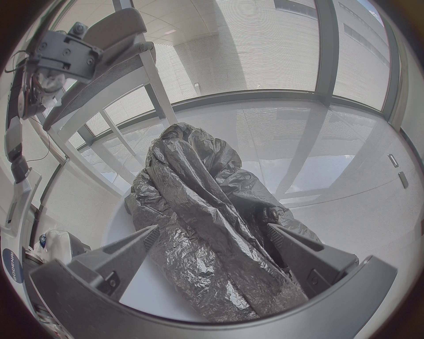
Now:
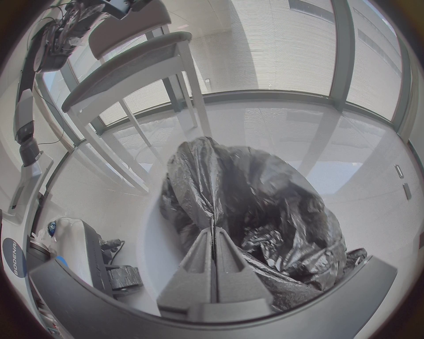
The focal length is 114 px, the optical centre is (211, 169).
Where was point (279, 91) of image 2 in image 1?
[267, 90]
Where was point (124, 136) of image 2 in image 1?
[112, 146]
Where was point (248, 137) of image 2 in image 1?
[234, 138]
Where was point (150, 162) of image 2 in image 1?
[137, 170]
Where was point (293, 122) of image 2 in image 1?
[281, 120]
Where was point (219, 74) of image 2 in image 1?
[205, 77]
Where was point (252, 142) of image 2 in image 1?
[237, 143]
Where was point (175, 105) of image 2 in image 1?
[160, 112]
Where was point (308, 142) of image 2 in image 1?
[298, 139]
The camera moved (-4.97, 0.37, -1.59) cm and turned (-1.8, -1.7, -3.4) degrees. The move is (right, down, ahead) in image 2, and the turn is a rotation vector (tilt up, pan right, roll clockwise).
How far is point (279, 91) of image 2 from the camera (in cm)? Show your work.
In image 1: (267, 90)
Lens distortion: too large to triangulate
Depth ≈ 73.6 cm
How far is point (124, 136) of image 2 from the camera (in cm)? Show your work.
In image 1: (112, 146)
Lens distortion: too large to triangulate
Depth ≈ 89.4 cm
